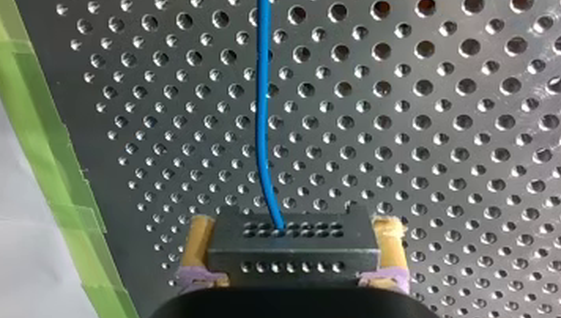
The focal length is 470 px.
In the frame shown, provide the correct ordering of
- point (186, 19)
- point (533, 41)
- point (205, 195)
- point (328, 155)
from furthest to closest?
1. point (205, 195)
2. point (328, 155)
3. point (186, 19)
4. point (533, 41)

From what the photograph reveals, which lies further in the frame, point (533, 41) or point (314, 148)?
point (314, 148)

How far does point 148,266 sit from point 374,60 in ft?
0.824

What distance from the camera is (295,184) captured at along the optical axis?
0.297m

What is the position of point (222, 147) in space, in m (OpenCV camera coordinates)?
(-0.036, -0.007, 0.297)

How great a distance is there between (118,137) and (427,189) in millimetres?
196

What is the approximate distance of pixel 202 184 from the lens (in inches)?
12.43

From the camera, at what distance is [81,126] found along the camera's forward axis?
0.312 meters

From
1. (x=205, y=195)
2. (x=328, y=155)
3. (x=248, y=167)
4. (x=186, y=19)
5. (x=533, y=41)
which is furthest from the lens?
(x=205, y=195)

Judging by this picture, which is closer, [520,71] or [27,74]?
[520,71]

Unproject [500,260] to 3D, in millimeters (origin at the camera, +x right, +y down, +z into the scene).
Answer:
(137, 63, 293)

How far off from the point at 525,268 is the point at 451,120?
0.386 ft

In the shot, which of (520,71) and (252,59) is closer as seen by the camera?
(520,71)

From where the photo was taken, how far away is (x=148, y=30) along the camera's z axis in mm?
259

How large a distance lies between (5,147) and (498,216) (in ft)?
1.091

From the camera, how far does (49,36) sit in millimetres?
276

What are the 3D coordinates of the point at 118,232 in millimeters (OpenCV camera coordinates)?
(-124, 56, 366)

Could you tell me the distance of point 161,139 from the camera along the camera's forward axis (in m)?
0.301

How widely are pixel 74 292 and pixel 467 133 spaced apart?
1.195ft

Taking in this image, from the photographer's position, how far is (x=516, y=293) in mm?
307

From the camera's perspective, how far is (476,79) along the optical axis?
231 mm

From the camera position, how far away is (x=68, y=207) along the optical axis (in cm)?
36.3

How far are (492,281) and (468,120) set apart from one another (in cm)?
12.1
